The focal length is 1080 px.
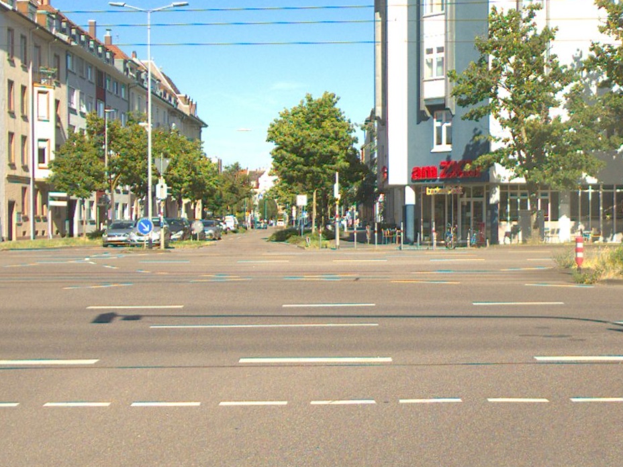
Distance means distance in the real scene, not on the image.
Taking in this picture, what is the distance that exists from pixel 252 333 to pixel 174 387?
154 inches

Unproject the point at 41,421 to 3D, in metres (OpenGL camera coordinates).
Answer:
(-1.92, -1.28, -7.97)

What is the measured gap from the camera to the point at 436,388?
9.14 m

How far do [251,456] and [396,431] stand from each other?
117 cm

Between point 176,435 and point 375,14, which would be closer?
point 176,435

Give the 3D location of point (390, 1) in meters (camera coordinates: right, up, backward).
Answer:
(4.12, 11.62, -56.66)

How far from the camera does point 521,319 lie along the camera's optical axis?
14.5 metres

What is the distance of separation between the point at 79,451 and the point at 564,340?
6.68 m

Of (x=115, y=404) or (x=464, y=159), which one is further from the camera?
(x=464, y=159)

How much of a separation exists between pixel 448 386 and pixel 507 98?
37.9 meters

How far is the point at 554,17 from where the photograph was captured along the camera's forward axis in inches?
2143

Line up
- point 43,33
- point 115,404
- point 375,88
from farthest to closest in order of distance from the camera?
point 43,33
point 375,88
point 115,404

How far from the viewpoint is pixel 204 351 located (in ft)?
38.6

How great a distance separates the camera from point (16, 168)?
72786mm

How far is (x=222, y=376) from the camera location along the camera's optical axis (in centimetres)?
1010

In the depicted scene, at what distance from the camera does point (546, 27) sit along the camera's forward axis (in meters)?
53.9

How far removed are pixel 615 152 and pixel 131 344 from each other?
1842 inches

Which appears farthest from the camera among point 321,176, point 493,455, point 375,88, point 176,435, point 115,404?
point 321,176

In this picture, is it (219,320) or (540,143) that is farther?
(540,143)

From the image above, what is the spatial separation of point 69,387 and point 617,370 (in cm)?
494

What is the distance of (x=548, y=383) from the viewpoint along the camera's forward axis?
9.39m

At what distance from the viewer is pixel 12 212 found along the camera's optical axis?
238 ft

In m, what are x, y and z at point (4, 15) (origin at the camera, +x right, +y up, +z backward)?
(-19.29, 13.11, -70.35)
